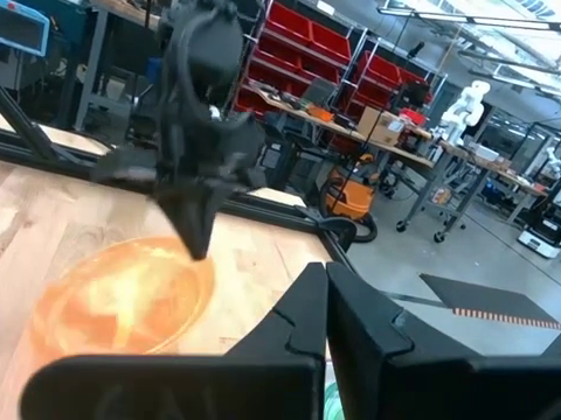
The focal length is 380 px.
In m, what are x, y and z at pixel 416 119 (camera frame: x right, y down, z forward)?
(1.425, -0.949, 3.935)

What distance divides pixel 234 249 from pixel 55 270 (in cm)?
25.9

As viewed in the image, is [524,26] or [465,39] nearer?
[524,26]

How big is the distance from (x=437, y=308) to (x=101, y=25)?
9.634 feet

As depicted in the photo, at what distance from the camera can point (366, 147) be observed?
340.5 cm

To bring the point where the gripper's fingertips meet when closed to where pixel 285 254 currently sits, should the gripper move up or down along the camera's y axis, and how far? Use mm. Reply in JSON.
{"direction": "down", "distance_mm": 59}

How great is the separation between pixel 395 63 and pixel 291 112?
242.3 centimetres

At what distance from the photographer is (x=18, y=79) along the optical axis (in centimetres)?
232.3

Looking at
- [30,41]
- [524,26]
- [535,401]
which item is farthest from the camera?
[524,26]

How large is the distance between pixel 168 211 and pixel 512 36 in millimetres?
6118

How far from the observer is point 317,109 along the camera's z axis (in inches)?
128.05

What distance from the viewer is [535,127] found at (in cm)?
526.7

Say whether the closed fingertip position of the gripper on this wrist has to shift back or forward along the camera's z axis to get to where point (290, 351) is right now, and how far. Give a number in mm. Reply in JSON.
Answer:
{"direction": "back", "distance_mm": 50}

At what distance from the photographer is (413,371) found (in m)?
0.049

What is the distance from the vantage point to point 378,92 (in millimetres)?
4601

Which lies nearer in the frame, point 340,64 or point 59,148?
point 59,148

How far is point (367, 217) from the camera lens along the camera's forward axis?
11.794 ft

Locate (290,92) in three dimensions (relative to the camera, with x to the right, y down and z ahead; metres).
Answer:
(0.101, -1.192, 3.841)

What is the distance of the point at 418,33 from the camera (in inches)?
203.10

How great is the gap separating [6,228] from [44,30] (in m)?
2.213

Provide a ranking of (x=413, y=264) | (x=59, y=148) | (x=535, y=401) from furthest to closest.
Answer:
(x=413, y=264) > (x=59, y=148) > (x=535, y=401)

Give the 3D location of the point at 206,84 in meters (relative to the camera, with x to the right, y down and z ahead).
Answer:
(-0.065, -0.110, 0.332)

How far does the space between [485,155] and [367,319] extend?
13.600 feet

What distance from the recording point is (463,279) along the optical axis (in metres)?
3.346

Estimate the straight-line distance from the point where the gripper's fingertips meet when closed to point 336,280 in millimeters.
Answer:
18

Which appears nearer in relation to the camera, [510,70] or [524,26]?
[524,26]

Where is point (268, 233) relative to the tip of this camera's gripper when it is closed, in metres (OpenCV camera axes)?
(-0.035, 0.025, 0.594)
